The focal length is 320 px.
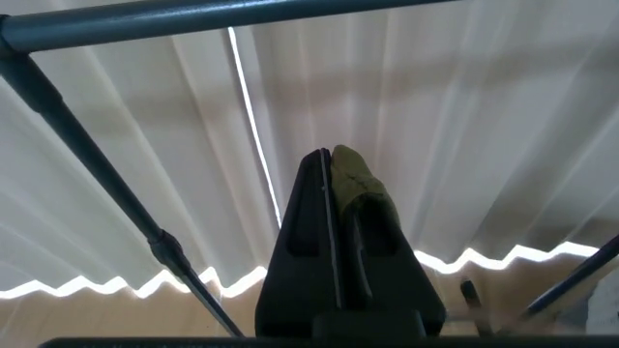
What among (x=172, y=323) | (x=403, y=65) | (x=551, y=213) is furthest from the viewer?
(x=172, y=323)

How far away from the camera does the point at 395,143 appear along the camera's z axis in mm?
616

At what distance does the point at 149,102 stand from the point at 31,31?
355 millimetres

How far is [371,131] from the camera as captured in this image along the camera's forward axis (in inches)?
23.40

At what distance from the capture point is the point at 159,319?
1.106 metres

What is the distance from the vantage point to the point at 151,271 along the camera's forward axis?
3.428ft

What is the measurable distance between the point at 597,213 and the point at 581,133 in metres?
0.388

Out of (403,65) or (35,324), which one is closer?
(403,65)

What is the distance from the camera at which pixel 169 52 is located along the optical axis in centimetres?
47.0

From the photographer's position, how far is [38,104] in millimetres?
230

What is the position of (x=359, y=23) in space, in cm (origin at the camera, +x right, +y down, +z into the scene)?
(7.5, -21.5, 44.6)

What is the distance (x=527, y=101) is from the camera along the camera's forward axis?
551mm

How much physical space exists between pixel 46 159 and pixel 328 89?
1.915ft

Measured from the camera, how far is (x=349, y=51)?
47.7 centimetres

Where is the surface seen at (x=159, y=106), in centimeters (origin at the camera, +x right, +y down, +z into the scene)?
(-26.0, -11.7, 54.5)

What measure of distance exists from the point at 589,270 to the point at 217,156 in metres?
0.699

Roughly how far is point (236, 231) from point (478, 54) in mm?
686

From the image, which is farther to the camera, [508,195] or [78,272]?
[78,272]

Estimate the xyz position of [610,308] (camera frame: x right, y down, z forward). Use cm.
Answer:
(66.6, 29.8, 67.8)

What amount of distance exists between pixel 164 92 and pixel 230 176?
0.228 meters

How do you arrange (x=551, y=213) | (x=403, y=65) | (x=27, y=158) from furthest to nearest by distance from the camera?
(x=551, y=213) > (x=27, y=158) > (x=403, y=65)

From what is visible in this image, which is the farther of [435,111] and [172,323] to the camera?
[172,323]

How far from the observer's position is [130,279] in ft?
3.571
